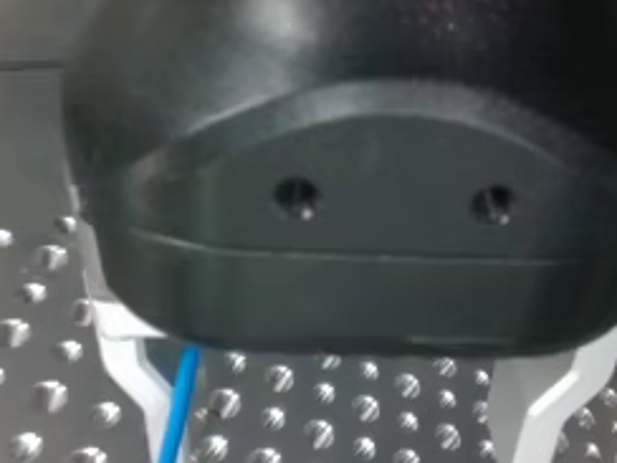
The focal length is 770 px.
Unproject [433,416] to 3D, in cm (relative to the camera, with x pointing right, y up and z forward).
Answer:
(3.5, -5.2, 21.3)

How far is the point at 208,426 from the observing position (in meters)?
0.19

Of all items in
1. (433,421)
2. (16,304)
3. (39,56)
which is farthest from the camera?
(39,56)

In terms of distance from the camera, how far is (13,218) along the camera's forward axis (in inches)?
7.95

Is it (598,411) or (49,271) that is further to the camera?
(598,411)

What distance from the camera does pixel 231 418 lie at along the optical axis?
0.630 ft

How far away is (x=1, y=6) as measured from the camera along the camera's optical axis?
24.1 cm

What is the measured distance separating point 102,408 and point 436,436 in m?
0.09

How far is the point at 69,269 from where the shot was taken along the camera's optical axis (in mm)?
200

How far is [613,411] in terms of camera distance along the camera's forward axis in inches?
9.33

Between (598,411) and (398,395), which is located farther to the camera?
(598,411)

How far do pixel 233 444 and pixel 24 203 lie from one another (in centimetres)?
8.3

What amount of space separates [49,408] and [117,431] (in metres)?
0.02

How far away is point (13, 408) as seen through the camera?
176mm

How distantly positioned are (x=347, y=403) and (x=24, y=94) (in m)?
0.13

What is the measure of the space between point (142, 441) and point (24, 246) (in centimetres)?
5.9

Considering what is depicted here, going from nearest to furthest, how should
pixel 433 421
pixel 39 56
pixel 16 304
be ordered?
pixel 16 304 → pixel 433 421 → pixel 39 56

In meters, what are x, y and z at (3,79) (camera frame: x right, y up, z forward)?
(-0.086, 0.043, 0.226)

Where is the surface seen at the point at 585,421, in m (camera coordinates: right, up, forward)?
(0.085, -0.058, 0.230)

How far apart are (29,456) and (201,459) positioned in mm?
38

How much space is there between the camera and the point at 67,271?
0.653ft

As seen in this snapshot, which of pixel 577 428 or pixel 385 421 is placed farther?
pixel 577 428

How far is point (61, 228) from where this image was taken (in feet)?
0.67
